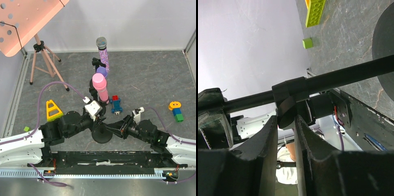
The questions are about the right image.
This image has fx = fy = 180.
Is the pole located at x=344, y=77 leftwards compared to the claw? No.
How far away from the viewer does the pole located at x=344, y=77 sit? Around 160 mm.
